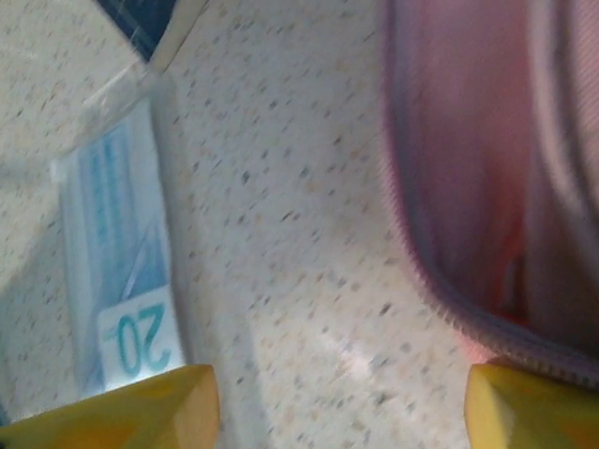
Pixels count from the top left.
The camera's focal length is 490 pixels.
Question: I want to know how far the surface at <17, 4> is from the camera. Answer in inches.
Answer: Close to 11.9 inches.

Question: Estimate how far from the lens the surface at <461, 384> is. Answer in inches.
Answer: It's about 5.2 inches away.

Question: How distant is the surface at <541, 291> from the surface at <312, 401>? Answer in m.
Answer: Approximately 0.089 metres.

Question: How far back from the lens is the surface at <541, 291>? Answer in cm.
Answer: That's 9.9 centimetres.

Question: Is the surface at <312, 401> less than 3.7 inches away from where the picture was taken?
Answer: No

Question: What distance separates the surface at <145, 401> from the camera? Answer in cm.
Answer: 7.8 centimetres, roughly.

